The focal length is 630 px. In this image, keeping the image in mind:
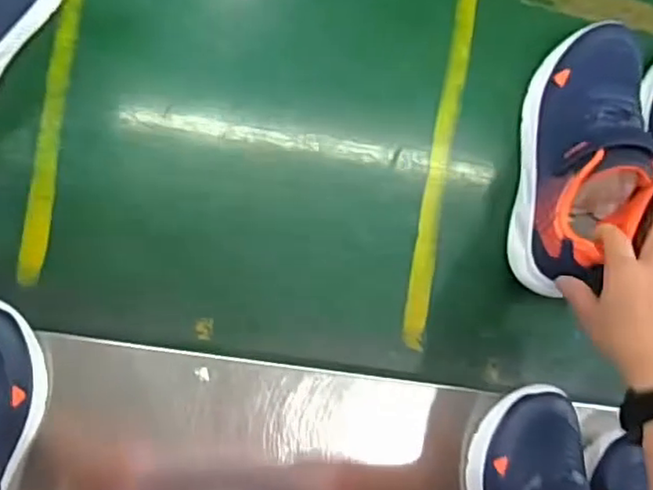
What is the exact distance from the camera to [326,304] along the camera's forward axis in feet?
2.00

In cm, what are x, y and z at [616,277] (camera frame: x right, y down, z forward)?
(21.8, 2.7, 48.6)

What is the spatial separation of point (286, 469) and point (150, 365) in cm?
15.2

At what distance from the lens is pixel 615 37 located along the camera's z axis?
2.004 feet

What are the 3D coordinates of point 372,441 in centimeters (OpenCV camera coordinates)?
(4.0, 17.4, 53.6)

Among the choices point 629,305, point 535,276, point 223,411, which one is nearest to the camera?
point 629,305

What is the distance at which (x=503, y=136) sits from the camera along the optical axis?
0.64 metres

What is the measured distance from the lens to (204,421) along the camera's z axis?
1.717 feet

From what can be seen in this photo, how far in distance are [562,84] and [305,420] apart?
1.273 feet

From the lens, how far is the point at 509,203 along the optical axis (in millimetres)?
626

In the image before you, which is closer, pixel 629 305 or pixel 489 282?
pixel 629 305

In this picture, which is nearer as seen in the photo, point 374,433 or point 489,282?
point 374,433

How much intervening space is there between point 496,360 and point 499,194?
0.16 meters

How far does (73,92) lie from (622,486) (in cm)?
59.1

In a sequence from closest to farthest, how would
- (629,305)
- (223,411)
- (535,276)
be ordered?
(629,305) → (223,411) → (535,276)

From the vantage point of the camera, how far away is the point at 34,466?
0.51 meters

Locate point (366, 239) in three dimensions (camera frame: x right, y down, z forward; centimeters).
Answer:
(3.7, -0.2, 60.4)

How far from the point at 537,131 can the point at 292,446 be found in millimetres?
375

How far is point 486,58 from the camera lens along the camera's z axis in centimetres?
63.5

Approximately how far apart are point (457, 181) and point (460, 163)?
1.8 centimetres

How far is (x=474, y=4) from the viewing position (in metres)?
0.63

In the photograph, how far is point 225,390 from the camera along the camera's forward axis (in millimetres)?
529
